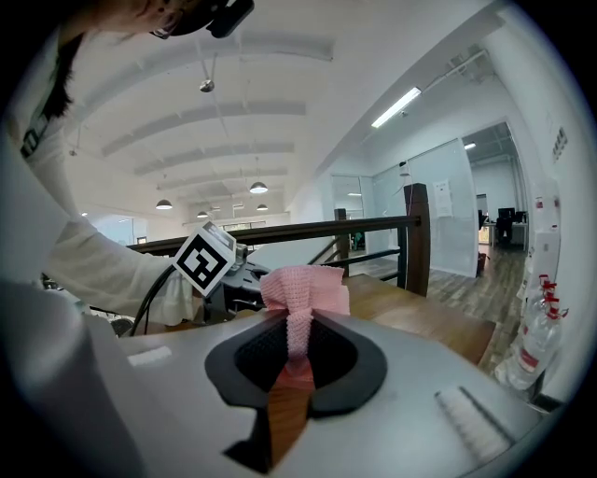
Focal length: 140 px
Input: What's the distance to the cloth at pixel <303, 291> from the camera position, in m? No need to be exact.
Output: 0.1 m.
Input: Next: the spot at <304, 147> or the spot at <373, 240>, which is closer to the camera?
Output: The nearer one is the spot at <304, 147>.
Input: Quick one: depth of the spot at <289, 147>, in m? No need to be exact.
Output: I'd say 4.2 m.
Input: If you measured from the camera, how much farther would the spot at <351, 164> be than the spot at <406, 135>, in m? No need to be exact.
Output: Close to 1.3 m.
